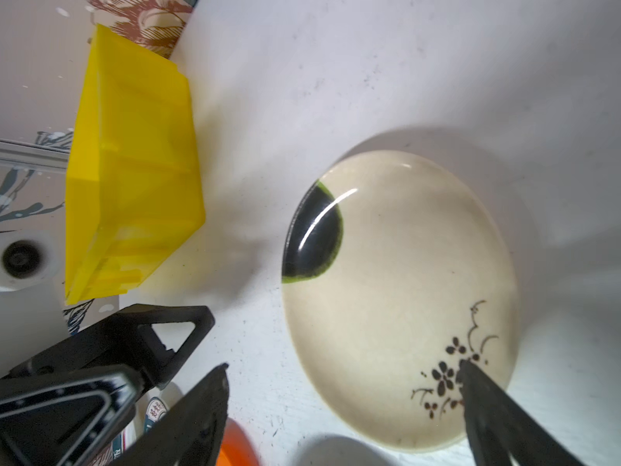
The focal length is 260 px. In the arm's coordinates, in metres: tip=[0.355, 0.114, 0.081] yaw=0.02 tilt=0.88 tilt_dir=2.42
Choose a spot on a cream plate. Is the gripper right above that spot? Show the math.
Cream plate: at (400, 292)
Spot straight below the gripper: (425, 334)
Gap right in the picture ≈ -0.015 m
Gap up in the picture ≈ 0.020 m
Picture right, in the arm's axes = (cos(yaw), sin(yaw)) = (cos(0.02), sin(0.02)) = (1.000, 0.020)
Picture up, in the arm's axes = (-sin(yaw), cos(yaw)) = (-0.020, 1.000)
Move = gap right * picture right + gap up * picture up = -0.015 * (1.000, 0.020) + 0.020 * (-0.020, 1.000) = (-0.015, 0.020) m
Target = tip + move = (0.355, 0.114) + (-0.015, 0.020) = (0.340, 0.134) m
Distance to move = sqrt((-0.015)^2 + 0.020^2) = 0.025 m
Lined up (within 0.02 m)? 0.025 >= 0.02, so no
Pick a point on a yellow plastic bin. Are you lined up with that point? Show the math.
Yellow plastic bin: at (134, 193)
Spot straight below the gripper: (425, 334)
Gap right in the picture ≈ -0.281 m
Gap up in the picture ≈ 0.101 m
Picture right, in the arm's axes = (cos(yaw), sin(yaw)) = (cos(0.02), sin(0.02)) = (1.000, 0.020)
Picture up, in the arm's axes = (-sin(yaw), cos(yaw)) = (-0.020, 1.000)
Move = gap right * picture right + gap up * picture up = -0.281 * (1.000, 0.020) + 0.101 * (-0.020, 1.000) = (-0.283, 0.095) m
Target = tip + move = (0.355, 0.114) + (-0.283, 0.095) = (0.072, 0.209) m
Distance to move = sqrt((-0.283)^2 + 0.095^2) = 0.299 m
Lined up (within 0.02 m)? 0.299 >= 0.02, so no
